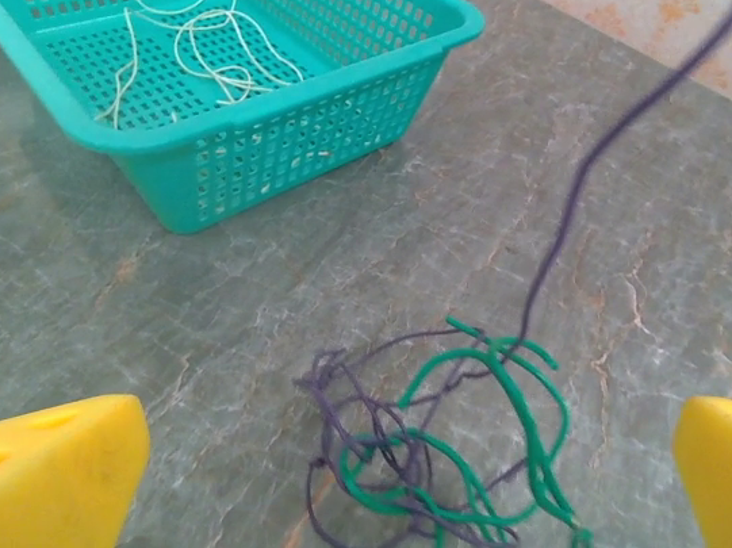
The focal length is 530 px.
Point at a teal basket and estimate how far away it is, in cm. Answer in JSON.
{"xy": [383, 102], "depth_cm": 34.8}
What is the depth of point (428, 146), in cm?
42.2
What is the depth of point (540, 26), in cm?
60.0
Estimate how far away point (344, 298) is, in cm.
31.2
